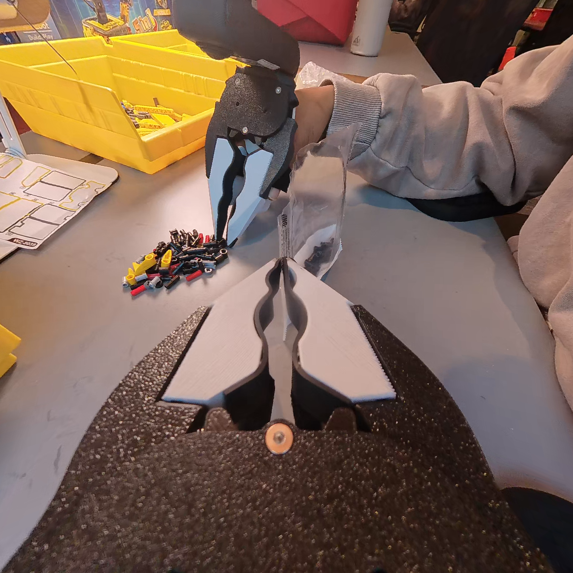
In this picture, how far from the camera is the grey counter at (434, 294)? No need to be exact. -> Close to 0.24 m.
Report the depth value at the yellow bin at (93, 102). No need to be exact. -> That's 0.30 m.
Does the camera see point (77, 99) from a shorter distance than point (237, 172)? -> No
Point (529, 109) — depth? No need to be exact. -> Close to 0.26 m.
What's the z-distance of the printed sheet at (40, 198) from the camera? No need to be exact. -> 0.28 m or so.
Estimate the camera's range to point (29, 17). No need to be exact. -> Maybe 0.24 m.
